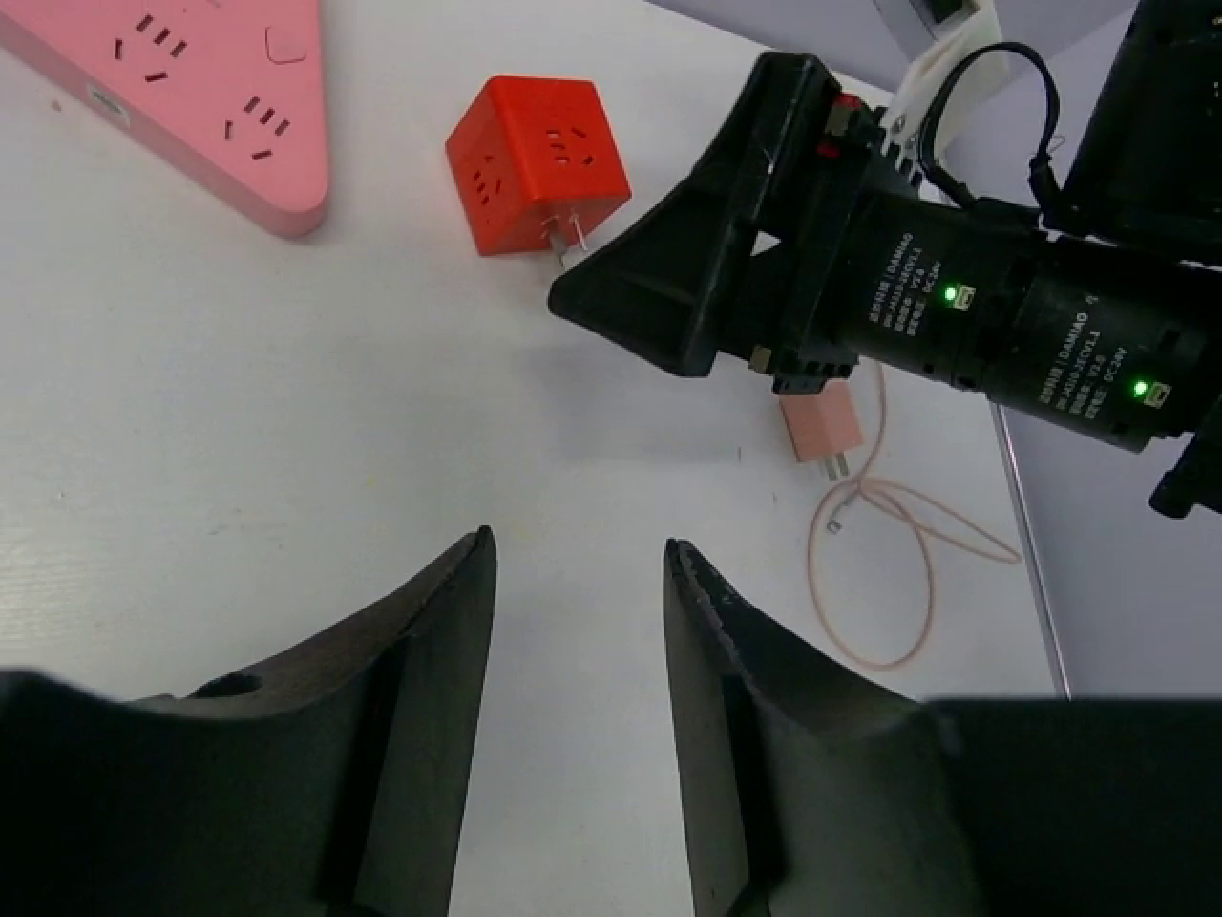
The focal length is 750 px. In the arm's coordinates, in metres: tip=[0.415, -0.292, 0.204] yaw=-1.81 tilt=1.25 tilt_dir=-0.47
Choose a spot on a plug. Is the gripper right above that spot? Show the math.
Plug: pixel (825, 428)
Where the gripper would land: (330, 620)
Offset right in the picture ≈ 0.265 m
Offset up in the picture ≈ 0.125 m
Picture right, in the arm's axes = (cos(yaw), sin(yaw)) = (cos(-1.81), sin(-1.81)) = (-0.237, -0.972)
Picture up, in the arm's axes = (-sin(yaw), cos(yaw)) = (0.972, -0.237)
Move = offset right * picture right + offset up * picture up = 0.265 * (-0.237, -0.972) + 0.125 * (0.972, -0.237) = (0.059, -0.287) m
Target = tip + move = (0.415, -0.292) + (0.059, -0.287) = (0.474, -0.579) m
Distance to move = sqrt(0.059^2 + (-0.287)^2) = 0.293 m
Lined up (within 0.02 m)? 0.293 >= 0.02, so no
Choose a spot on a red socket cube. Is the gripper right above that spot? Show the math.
Red socket cube: pixel (531, 153)
Where the gripper would land: (330, 620)
Offset right in the picture ≈ 0.045 m
Offset up in the picture ≈ 0.197 m
Picture right, in the arm's axes = (cos(yaw), sin(yaw)) = (cos(-1.81), sin(-1.81)) = (-0.237, -0.972)
Picture up, in the arm's axes = (-sin(yaw), cos(yaw)) = (0.972, -0.237)
Move = offset right * picture right + offset up * picture up = 0.045 * (-0.237, -0.972) + 0.197 * (0.972, -0.237) = (0.181, -0.090) m
Target = tip + move = (0.415, -0.292) + (0.181, -0.090) = (0.596, -0.382) m
Distance to move = sqrt(0.181^2 + (-0.090)^2) = 0.202 m
Lined up (within 0.02 m)? 0.202 >= 0.02, so no
